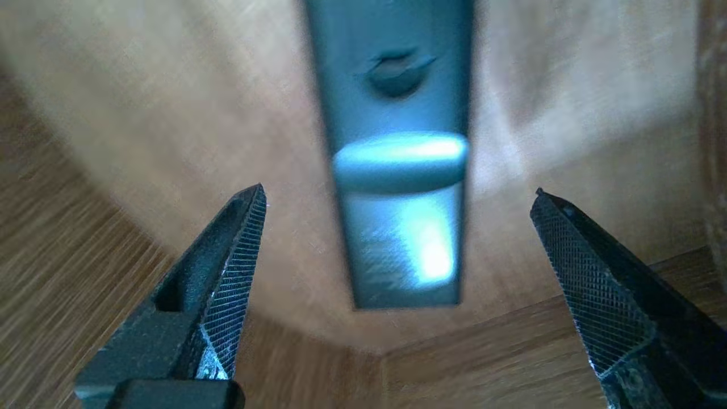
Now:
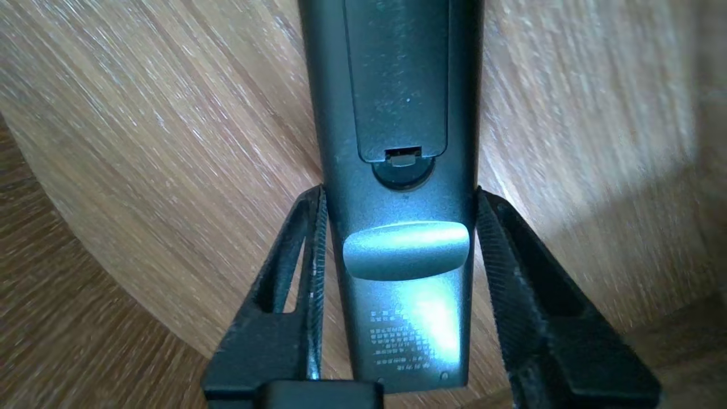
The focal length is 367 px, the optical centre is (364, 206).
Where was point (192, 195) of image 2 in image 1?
[177, 99]
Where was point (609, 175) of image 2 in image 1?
[609, 113]
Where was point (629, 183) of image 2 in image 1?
[631, 124]
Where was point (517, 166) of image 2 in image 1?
[515, 95]
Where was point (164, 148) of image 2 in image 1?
[148, 44]
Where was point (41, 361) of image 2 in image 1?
[19, 246]
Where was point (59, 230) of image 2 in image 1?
[40, 125]
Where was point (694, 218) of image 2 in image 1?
[693, 168]
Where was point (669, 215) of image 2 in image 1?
[667, 162]
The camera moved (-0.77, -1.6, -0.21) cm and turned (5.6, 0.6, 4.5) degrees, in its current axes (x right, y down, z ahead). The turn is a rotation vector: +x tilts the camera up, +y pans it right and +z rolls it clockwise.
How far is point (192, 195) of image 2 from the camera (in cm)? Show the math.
Match in image 1: (177, 99)
Lens distortion: small
With the camera's turn undone = (177, 99) rotated by (-5.6, -0.6, -4.5) degrees = (170, 151)
Parallax in y = 151 − 195 = -44 px
Pixels from centre = 151 − 206 = -55 px
Depth = (focal length × move down − pixels from centre × move ahead) / parallax = (367 × (-1.6) − (-55) × (-0.21)) / (-44) = (-587.2 − 11.55) / (-44) = -598.75 / (-44) = 13.6 cm
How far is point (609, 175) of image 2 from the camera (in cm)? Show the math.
Match in image 1: (609, 113)
Lens distortion: small
With the camera's turn undone = (609, 113) rotated by (-5.6, -0.6, -4.5) degrees = (592, 133)
Parallax in y = 133 − 175 = -42 px
Pixels from centre = 133 − 206 = -73 px
Depth = (focal length × move down − pixels from centre × move ahead) / parallax = (367 × (-1.6) − (-73) × (-0.21)) / (-42) = (-587.2 − 15.33) / (-42) = -602.53 / (-42) = 14.3 cm
